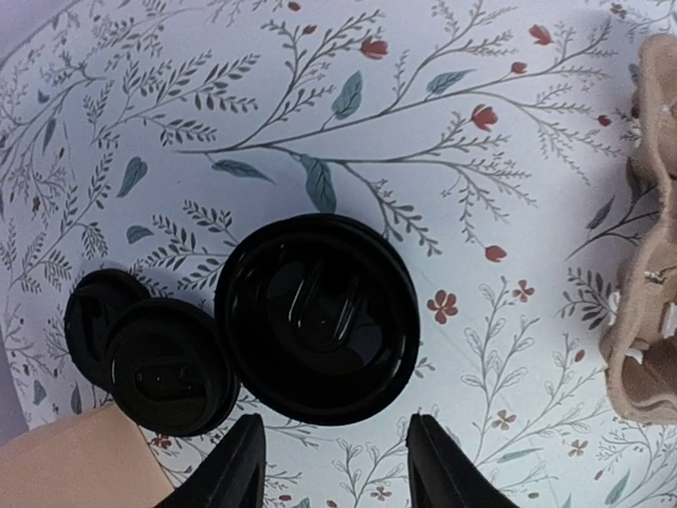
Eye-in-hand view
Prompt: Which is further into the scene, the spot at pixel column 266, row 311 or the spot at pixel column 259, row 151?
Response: In this photo, of the spot at pixel column 266, row 311 and the spot at pixel column 259, row 151, the more distant one is the spot at pixel column 259, row 151.

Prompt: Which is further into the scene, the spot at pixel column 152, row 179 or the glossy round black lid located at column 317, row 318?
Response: In this photo, of the spot at pixel column 152, row 179 and the glossy round black lid located at column 317, row 318, the more distant one is the spot at pixel column 152, row 179.

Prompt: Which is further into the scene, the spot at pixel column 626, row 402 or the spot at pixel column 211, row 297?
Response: In this photo, of the spot at pixel column 626, row 402 and the spot at pixel column 211, row 297, the more distant one is the spot at pixel column 211, row 297.

